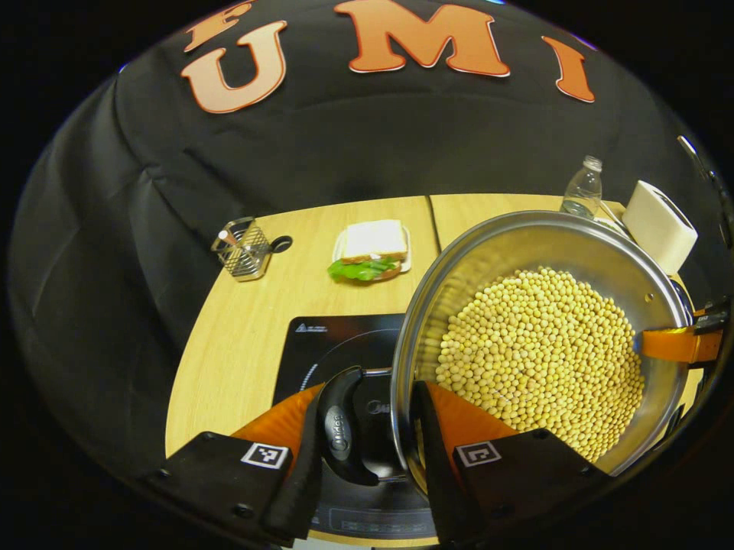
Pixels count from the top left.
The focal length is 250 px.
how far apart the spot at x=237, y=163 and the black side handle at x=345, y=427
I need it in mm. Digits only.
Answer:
572
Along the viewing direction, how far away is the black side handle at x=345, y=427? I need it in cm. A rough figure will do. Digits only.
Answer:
10
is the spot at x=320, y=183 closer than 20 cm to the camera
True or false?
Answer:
false
